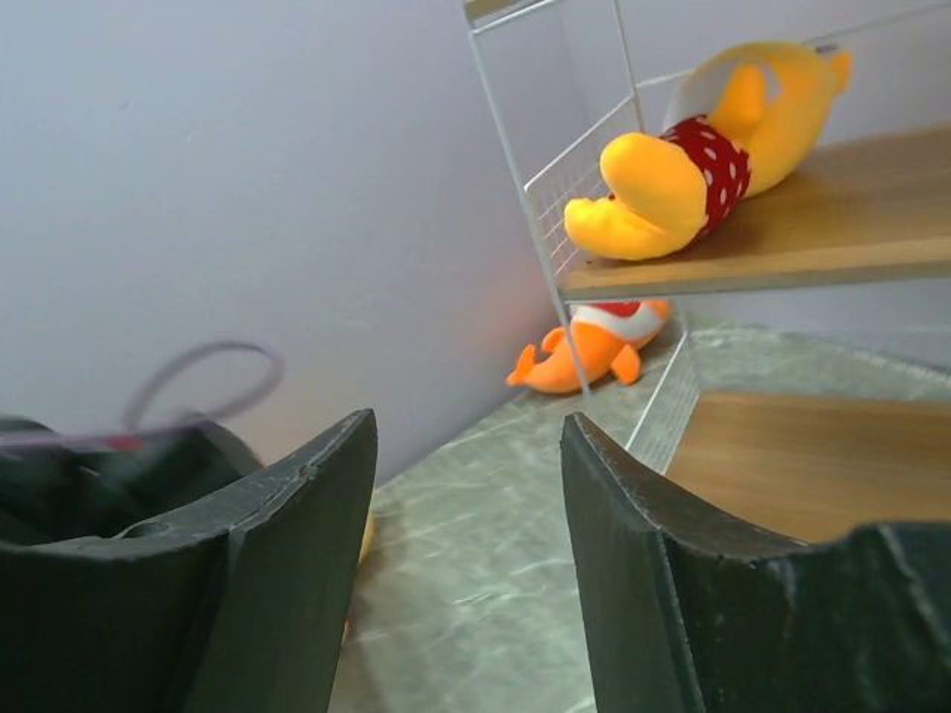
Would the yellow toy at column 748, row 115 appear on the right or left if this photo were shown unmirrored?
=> right
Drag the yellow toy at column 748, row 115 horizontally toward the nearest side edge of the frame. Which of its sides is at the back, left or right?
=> left
